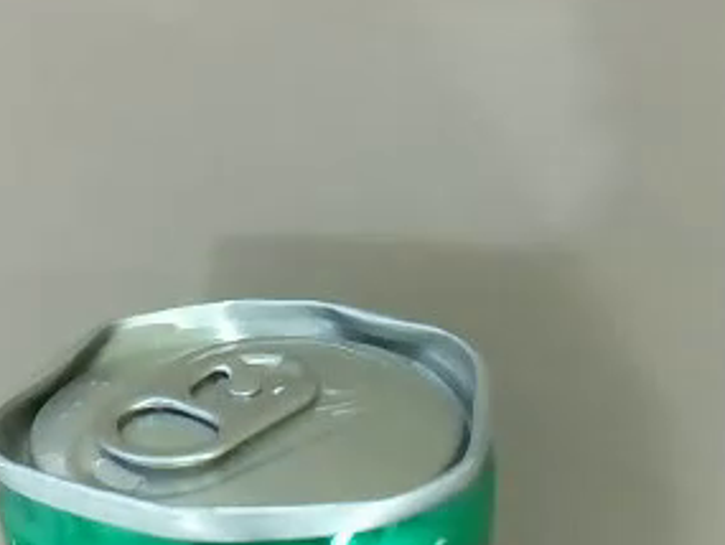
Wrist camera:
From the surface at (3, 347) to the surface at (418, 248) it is 3.1 inches.
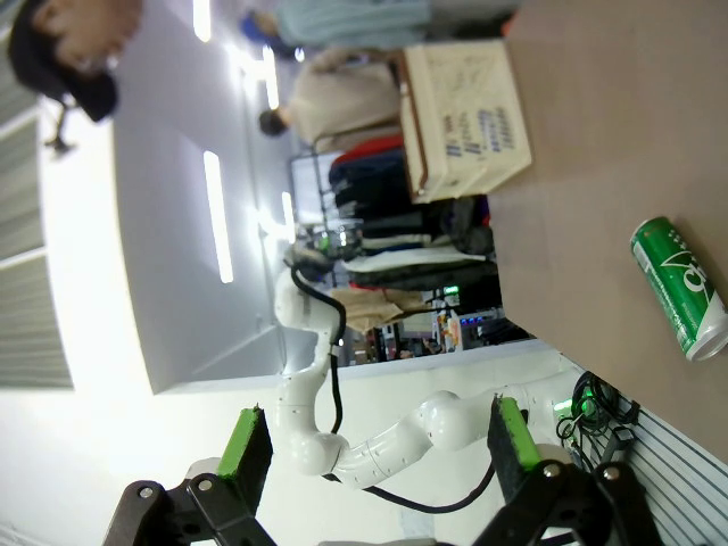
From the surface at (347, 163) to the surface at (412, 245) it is 20.0 inches.
